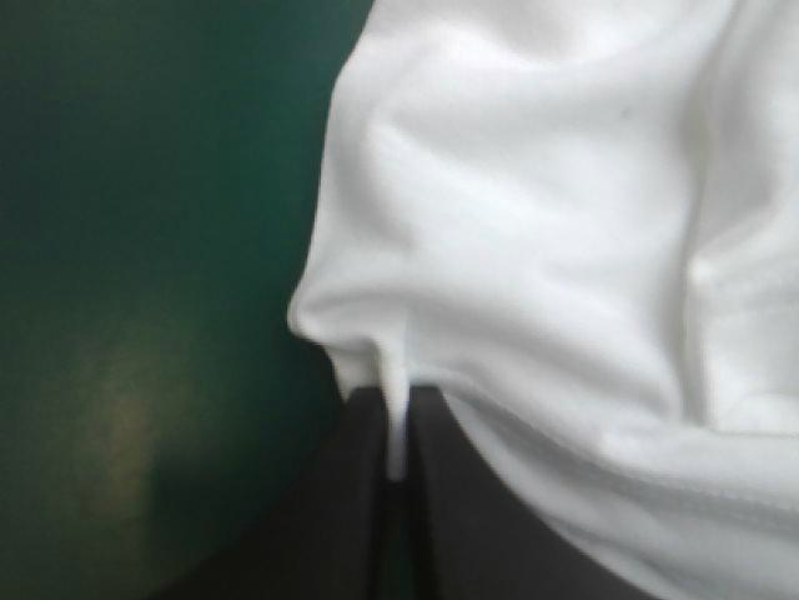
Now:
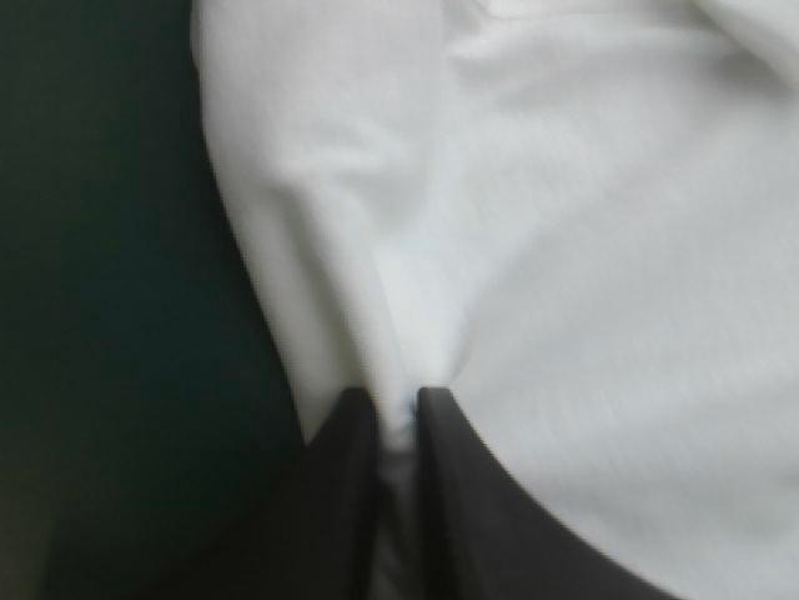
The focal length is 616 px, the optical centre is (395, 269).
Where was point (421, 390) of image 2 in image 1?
moved
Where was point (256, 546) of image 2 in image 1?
on the gripper
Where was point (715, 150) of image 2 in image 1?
out of view
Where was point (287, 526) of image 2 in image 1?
on the gripper
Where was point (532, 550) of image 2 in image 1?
on the gripper
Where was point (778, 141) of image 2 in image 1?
out of view
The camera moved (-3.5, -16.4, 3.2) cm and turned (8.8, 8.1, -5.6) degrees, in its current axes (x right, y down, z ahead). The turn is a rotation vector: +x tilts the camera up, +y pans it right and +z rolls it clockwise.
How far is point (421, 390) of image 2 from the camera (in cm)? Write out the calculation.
In image 1: it moved, so can't triangulate
Estimated depth ≈ 11.3 cm
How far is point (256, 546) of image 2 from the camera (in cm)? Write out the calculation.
In image 1: it moves with the camera, so can't triangulate
Estimated depth ≈ 6.8 cm
